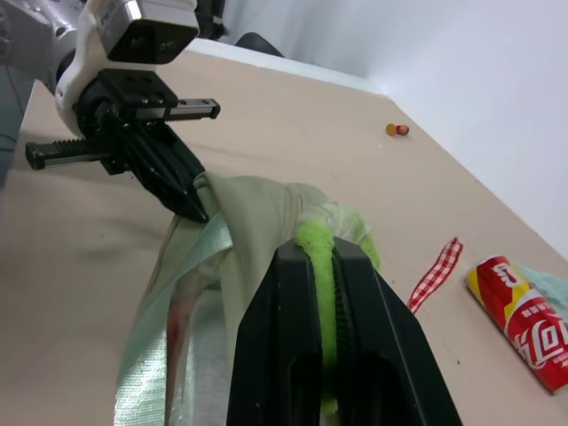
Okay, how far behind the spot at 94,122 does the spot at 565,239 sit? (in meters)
Compared with the spot at 94,122, the spot at 565,239 is farther from the lens by 0.347 metres.
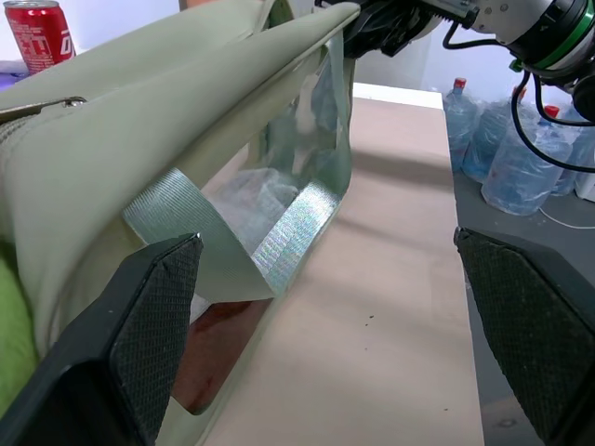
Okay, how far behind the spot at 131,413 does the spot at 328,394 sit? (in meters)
Compared with the spot at 131,413, the spot at 328,394 is farther from the lens by 0.145 metres.
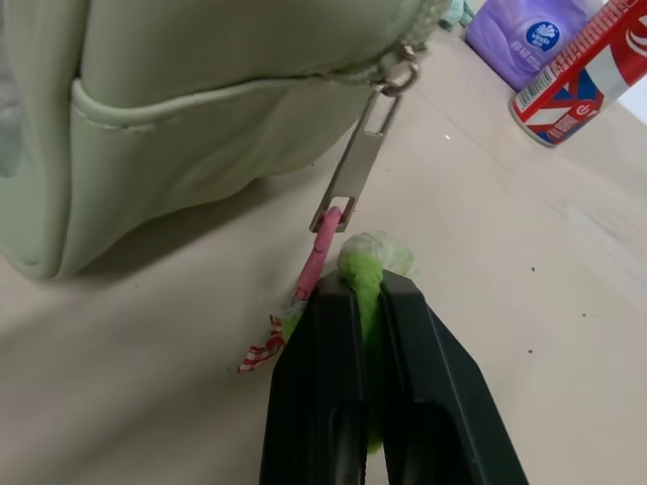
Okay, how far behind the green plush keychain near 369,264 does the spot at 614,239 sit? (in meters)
Compared with the green plush keychain near 369,264, the spot at 614,239 is farther from the lens by 0.200 metres.
